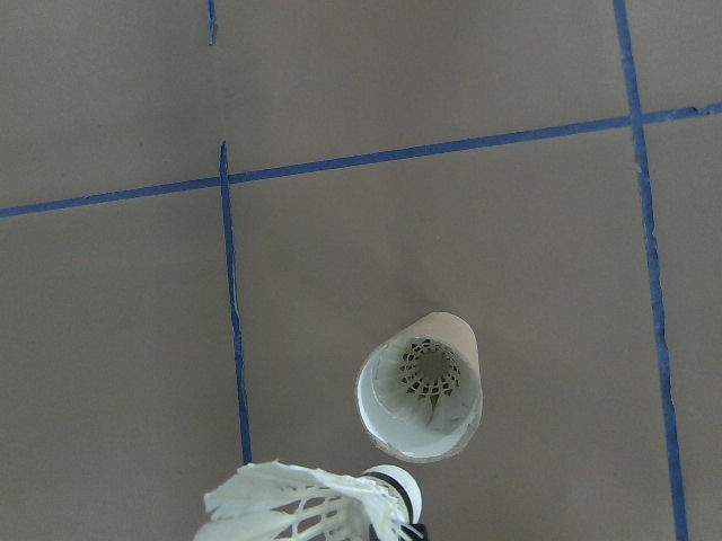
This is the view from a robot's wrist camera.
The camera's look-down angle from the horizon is 77°.
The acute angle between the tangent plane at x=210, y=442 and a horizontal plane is 0°.
